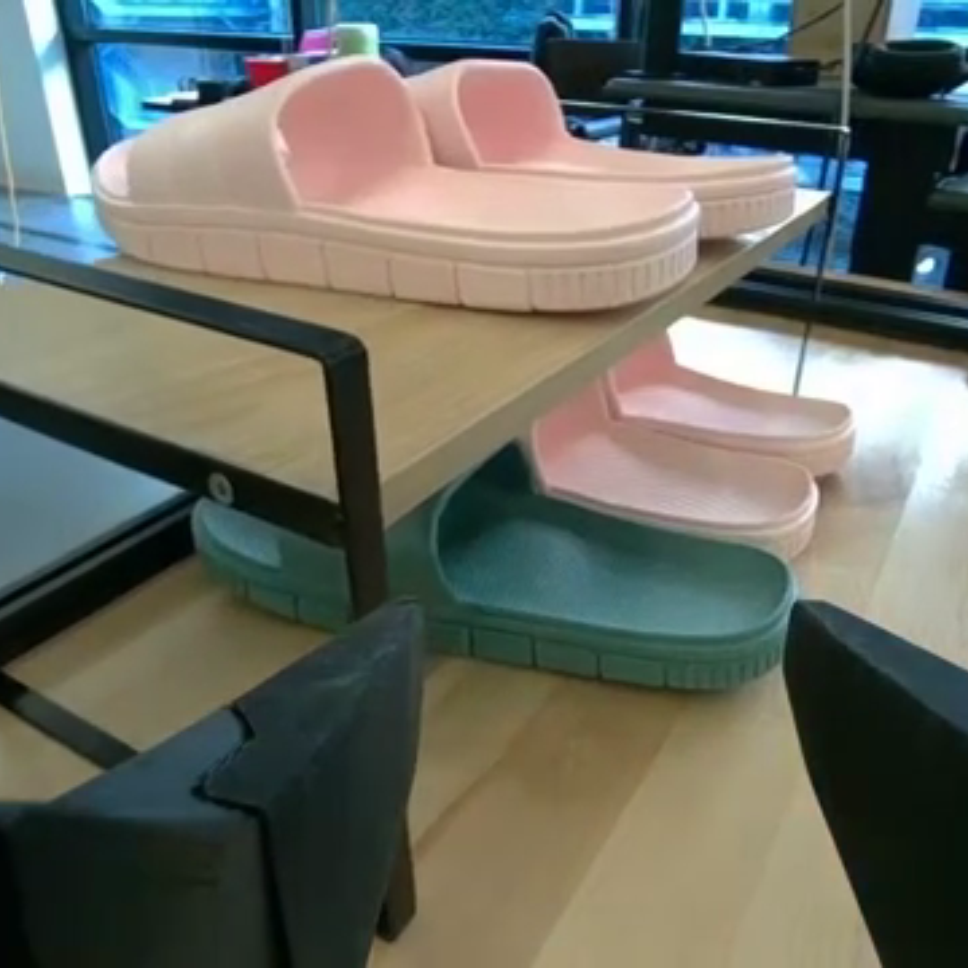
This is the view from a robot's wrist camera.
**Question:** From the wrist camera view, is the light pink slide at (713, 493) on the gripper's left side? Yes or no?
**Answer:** No.

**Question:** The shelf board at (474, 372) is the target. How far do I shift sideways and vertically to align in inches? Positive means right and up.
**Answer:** (-1.0, 0.3)

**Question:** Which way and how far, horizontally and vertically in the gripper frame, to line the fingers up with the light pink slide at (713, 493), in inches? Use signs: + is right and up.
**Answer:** (3.0, -3.5)

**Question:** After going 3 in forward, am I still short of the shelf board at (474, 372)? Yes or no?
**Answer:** Yes.

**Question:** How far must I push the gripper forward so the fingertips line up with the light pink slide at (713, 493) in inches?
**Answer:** 11.9

